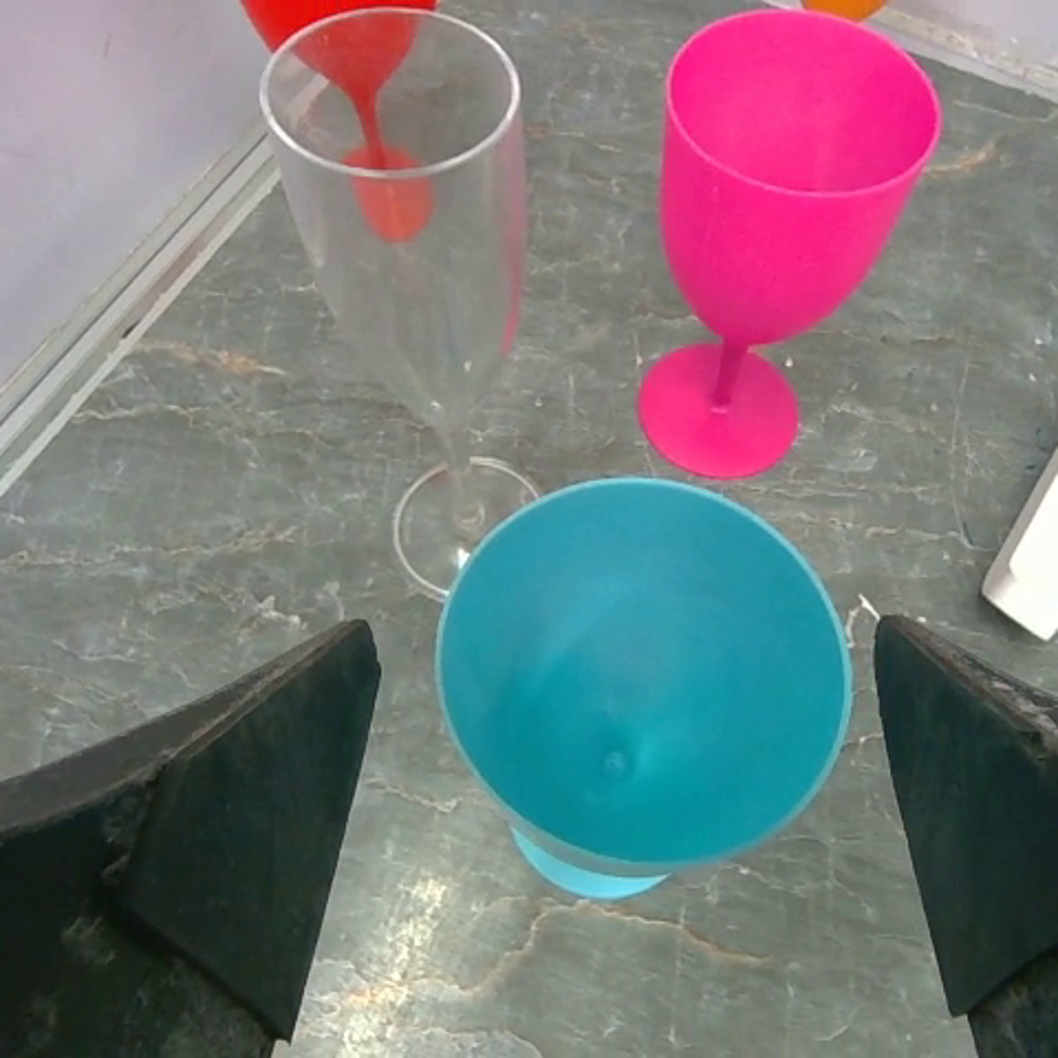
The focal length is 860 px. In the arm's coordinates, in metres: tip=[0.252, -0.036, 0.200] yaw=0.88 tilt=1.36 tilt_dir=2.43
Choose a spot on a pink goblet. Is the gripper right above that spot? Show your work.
Pink goblet: at (801, 115)
Spot straight below the gripper: (571, 818)
Error right in the picture ≈ 0.067 m
Error up in the picture ≈ 0.212 m
Picture right, in the arm's axes = (cos(yaw), sin(yaw)) = (cos(0.88), sin(0.88)) = (0.637, 0.771)
Picture up, in the arm's axes = (-sin(yaw), cos(yaw)) = (-0.771, 0.637)
Move = error right × picture right + error up × picture up = 0.067 × (0.637, 0.771) + 0.212 × (-0.771, 0.637) = (-0.121, 0.187) m
Goal = tip + move = (0.252, -0.036) + (-0.121, 0.187) = (0.131, 0.151) m
Length of the move = √((-0.121)² + 0.187²) = 0.223 m
Lined up (within 0.02 m)? 0.223 ≥ 0.02, so no
